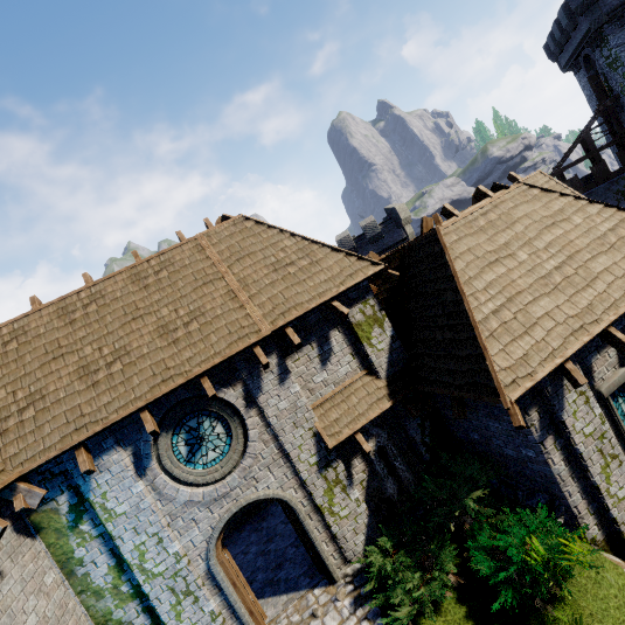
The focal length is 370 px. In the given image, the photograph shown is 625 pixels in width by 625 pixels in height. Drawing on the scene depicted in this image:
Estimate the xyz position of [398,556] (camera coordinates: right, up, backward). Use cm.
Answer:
(181, -512, -780)

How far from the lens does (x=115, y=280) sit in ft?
31.0

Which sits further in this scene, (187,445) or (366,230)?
(366,230)

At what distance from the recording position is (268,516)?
43.3 feet

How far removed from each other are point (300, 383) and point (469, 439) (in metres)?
4.53

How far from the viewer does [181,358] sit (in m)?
8.16

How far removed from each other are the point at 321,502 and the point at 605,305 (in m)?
7.45

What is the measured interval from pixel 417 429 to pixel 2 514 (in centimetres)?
888

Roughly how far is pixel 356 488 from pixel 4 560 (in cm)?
698

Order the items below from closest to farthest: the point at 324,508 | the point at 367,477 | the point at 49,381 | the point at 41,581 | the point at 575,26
the point at 41,581
the point at 49,381
the point at 324,508
the point at 367,477
the point at 575,26

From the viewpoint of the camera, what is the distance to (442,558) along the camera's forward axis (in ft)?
24.6

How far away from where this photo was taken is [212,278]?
939 centimetres

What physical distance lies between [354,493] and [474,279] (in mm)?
5732

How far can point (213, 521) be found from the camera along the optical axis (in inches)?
321

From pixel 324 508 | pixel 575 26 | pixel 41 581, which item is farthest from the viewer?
pixel 575 26

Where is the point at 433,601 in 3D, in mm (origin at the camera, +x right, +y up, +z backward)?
(2374, -5650, -7282)

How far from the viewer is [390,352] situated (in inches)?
379

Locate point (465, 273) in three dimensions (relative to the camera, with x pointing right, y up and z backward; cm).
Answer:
(333, 84, -817)

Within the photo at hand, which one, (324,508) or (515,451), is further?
(324,508)

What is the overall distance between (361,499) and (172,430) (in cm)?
478

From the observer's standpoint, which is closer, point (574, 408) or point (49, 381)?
point (574, 408)

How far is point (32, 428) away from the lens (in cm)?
739

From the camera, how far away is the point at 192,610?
779 centimetres
